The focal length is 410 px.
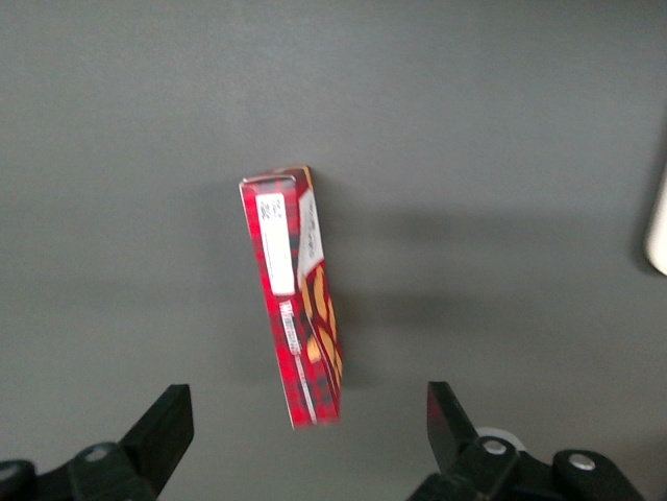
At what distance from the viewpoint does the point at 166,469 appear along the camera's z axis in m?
0.128

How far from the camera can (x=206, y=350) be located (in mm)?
442

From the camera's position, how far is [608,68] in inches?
13.55

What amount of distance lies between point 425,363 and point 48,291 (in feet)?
1.349

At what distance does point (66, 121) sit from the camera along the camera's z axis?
14.74 inches

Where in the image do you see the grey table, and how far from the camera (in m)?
(469,156), 0.370 m

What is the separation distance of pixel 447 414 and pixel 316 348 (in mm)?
210

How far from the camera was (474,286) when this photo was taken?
40.8 centimetres

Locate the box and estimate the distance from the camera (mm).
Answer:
(297, 291), 307 mm

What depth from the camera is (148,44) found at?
352 mm

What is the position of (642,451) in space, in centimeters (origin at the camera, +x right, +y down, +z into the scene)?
(34.9, 22.2, 45.9)

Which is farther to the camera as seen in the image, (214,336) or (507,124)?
(214,336)

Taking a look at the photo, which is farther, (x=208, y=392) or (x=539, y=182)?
(x=208, y=392)

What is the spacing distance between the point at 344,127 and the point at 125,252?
253 millimetres

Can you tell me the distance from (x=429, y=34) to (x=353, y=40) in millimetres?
65

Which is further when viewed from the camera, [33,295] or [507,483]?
[33,295]

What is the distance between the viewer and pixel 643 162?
1.199 feet

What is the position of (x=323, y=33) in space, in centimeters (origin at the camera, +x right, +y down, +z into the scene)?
(-1.1, -19.0, 34.5)

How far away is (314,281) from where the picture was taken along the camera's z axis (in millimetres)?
371
